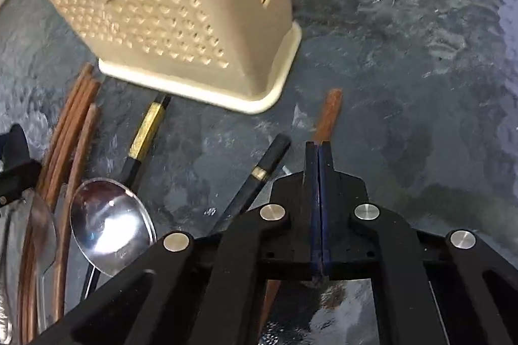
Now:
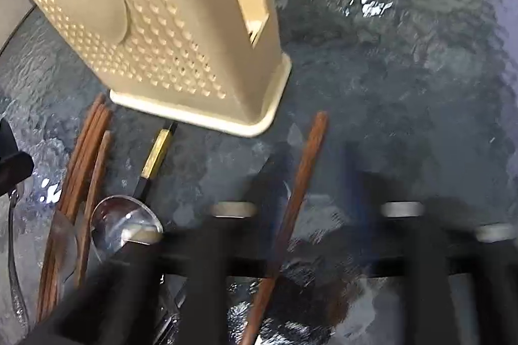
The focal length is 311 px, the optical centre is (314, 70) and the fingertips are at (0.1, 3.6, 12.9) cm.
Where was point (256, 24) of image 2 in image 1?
out of view
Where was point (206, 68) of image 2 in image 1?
[207, 30]
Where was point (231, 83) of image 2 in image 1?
[236, 49]
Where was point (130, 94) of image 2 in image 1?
[119, 63]
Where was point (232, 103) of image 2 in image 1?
[235, 74]
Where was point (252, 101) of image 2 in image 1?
[258, 73]
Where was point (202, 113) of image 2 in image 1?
[200, 86]
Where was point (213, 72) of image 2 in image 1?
[215, 35]
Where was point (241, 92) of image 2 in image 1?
[247, 61]
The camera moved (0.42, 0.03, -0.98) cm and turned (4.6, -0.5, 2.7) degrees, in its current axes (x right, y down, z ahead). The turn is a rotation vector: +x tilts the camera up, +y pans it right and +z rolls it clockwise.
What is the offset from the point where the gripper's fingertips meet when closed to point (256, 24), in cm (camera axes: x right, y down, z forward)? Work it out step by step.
Match in image 1: out of view, so can't triangulate
Estimated depth ~ 16.1 cm
Right of the camera = (x - centre x) * depth / focal length = (256 - 314) * 16.1 / 311 = -3.0 cm
Down from the camera = (y - centre y) * depth / focal length = (24 - 70) * 16.1 / 311 = -2.4 cm
From the fingertips = (right, down, depth) - fingertips = (-3.0, -2.4, 16.1) - (0.1, 3.6, 12.9) = (-3.1, -6.0, 3.2) cm
If I closed now, would that point be between the fingertips? no
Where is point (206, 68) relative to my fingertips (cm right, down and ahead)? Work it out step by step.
Match in image 1: (207, 30)
Lens distortion: small
Without the rotation = (207, 30) rotated by (-4.6, 0.5, -2.7) degrees = (210, 60)
Shift in y = 60 - 68 = -8 px, too small to triangulate
Estimated depth ~ 13.4 cm
Right of the camera ~ -4.9 cm
Down from the camera ~ -0.1 cm
From the fingertips = (right, down, depth) - fingertips = (-4.9, -0.1, 13.4) - (0.1, 3.6, 12.9) = (-5.0, -3.7, 0.5) cm
If I closed now, would that point be between the fingertips? no
